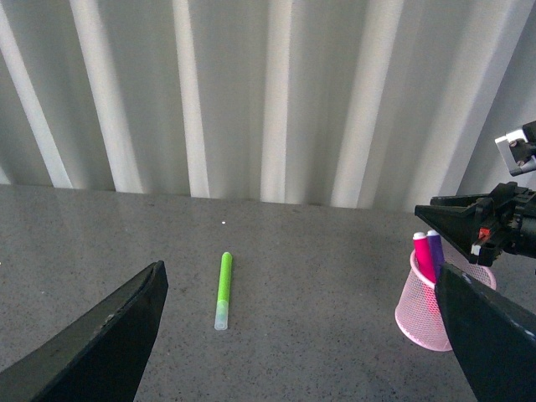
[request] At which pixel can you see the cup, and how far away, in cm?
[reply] (420,313), 38.6 cm
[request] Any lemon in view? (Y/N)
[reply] N.
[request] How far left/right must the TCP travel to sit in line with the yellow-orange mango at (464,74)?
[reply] I don't see the yellow-orange mango anywhere in the frame.
